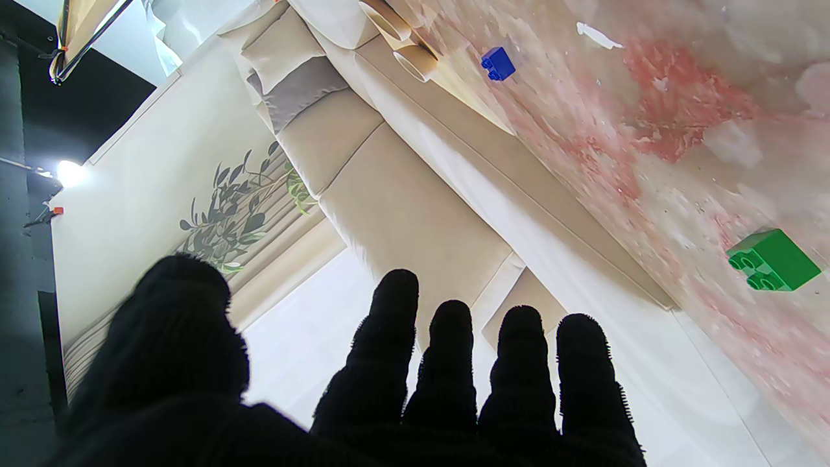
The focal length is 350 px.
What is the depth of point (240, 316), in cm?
66.4
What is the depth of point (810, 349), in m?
0.260
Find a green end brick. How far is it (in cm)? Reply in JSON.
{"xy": [776, 266], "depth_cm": 20.2}
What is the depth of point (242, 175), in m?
0.758
